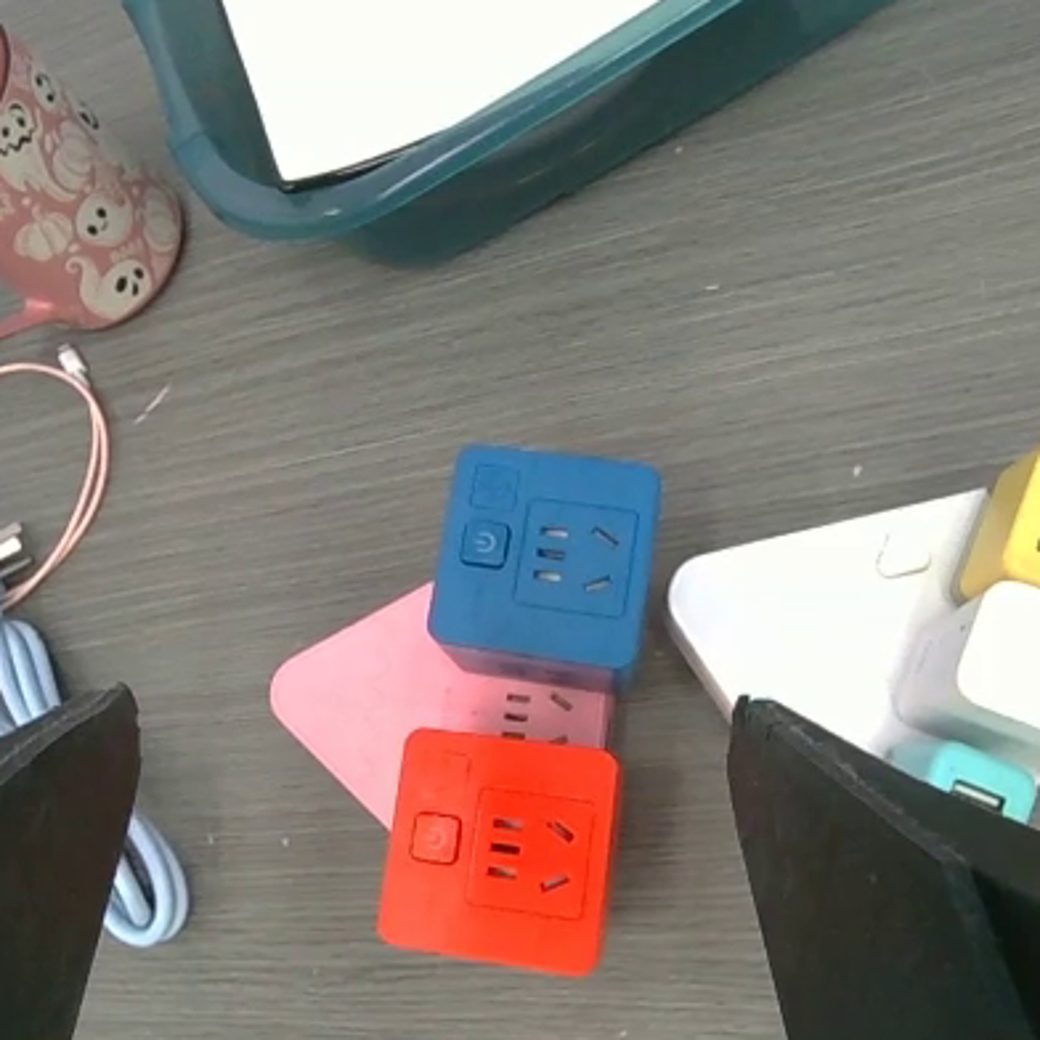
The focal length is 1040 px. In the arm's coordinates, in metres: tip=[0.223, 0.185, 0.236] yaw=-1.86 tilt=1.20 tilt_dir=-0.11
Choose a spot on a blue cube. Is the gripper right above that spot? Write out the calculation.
Blue cube: pixel (542, 571)
Spot straight below the gripper: (716, 835)
Error right in the image ≈ -0.026 m
Error up in the image ≈ 0.066 m
Image right, in the arm's axes = (cos(yaw), sin(yaw)) = (cos(-1.86), sin(-1.86)) = (-0.285, -0.958)
Image up, in the arm's axes = (-sin(yaw), cos(yaw)) = (0.958, -0.285)
Move = error right × image right + error up × image up = -0.026 × (-0.285, -0.958) + 0.066 × (0.958, -0.285) = (0.071, 0.006) m
Goal = tip + move = (0.223, 0.185) + (0.071, 0.006) = (0.294, 0.191) m
Length of the move = √(0.071² + 0.006²) = 0.071 m
Lined up (within 0.02 m)? 0.071 ≥ 0.02, so no
